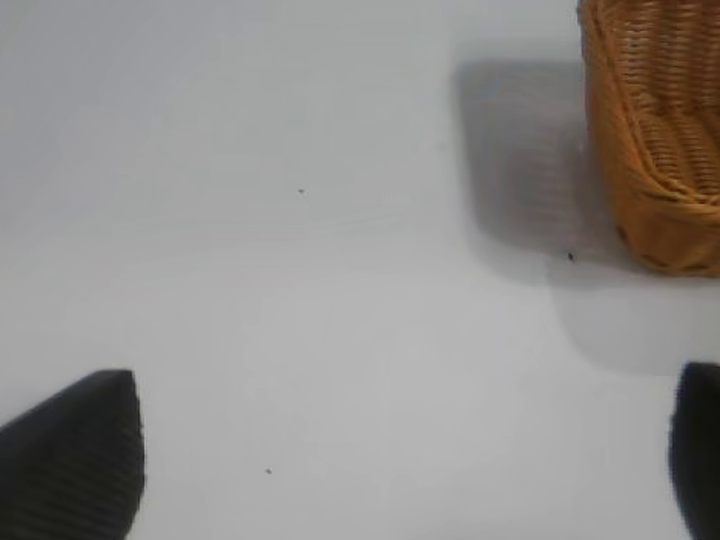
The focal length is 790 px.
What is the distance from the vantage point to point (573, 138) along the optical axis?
524mm

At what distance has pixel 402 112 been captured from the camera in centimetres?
53.8

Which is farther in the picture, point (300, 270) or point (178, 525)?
point (300, 270)

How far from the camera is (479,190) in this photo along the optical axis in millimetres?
492

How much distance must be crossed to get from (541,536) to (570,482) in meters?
0.031

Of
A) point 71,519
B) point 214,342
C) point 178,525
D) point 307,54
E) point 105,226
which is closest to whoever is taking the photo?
point 71,519

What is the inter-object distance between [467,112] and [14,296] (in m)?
0.301

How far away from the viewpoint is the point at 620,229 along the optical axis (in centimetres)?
43.4

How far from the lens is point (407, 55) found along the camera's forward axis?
576 millimetres

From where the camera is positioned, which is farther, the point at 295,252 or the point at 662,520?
the point at 295,252

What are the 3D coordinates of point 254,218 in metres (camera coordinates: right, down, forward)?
(-0.062, -0.031, 0.474)

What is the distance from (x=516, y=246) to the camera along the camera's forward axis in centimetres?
46.4

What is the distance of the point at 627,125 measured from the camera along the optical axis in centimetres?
40.3

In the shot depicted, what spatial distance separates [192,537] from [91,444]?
0.267 meters

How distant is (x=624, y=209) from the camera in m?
0.411

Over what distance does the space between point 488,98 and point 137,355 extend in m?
0.293

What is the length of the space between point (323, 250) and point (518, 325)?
11.9 cm

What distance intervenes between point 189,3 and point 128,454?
548 millimetres

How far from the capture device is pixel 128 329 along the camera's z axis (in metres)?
0.423

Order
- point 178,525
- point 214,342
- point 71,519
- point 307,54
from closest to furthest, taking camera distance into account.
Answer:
point 71,519, point 178,525, point 214,342, point 307,54

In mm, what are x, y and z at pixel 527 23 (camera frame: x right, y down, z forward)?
(129, -191, 604)

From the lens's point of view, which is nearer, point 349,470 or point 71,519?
point 71,519

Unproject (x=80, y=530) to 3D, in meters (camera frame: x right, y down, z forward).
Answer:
(-0.036, 0.034, 0.107)
